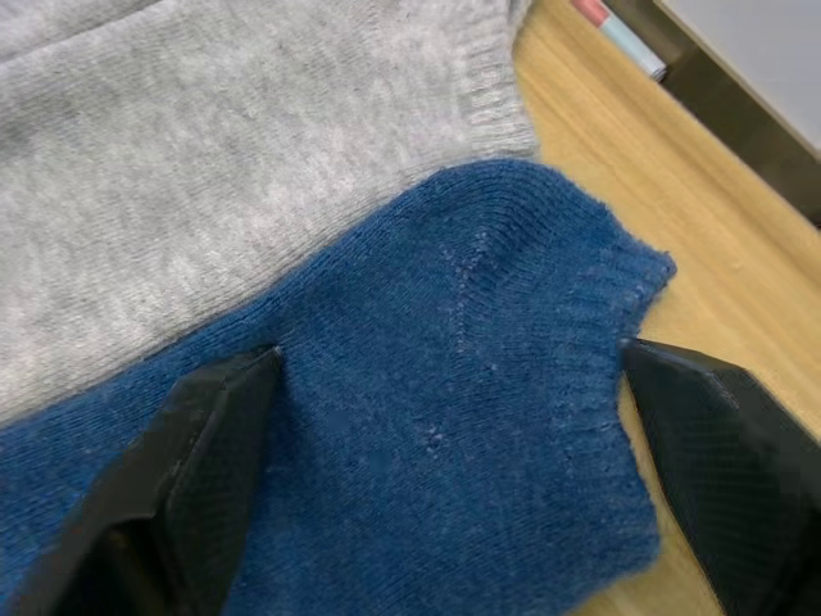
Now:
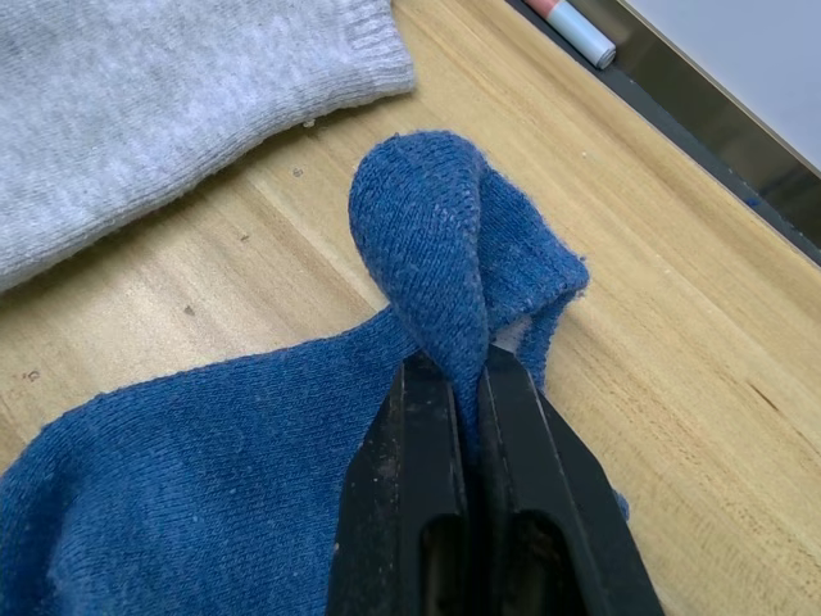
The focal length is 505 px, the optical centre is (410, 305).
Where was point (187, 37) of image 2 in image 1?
[271, 102]
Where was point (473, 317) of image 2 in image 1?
moved
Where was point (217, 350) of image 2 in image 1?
hidden
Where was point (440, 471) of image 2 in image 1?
on the gripper
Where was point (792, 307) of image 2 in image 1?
out of view
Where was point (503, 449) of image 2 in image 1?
on the gripper
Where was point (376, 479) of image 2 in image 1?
on the gripper
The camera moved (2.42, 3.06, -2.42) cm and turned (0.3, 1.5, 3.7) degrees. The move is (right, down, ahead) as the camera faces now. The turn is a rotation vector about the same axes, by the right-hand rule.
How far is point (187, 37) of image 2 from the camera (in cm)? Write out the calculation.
Same point in image 1: (271, 102)
Lens distortion: small
With the camera's turn undone = (271, 102) rotated by (-0.3, -1.5, -3.7) degrees = (244, 113)
Parallax in y = 113 - 37 = 76 px
Pixels from centre = 113 - 305 = -192 px
Depth = (focal length * move down - pixels from centre * move ahead) / parallax = (505 * 3.06 - (-192) * (-2.42)) / 76 = (1545.3 - 464.64) / 76 = 1080.66 / 76 = 14.2 cm
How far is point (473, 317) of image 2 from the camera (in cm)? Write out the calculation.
Same point in image 1: it moved, so can't triangulate
Depth ≈ 8.2 cm
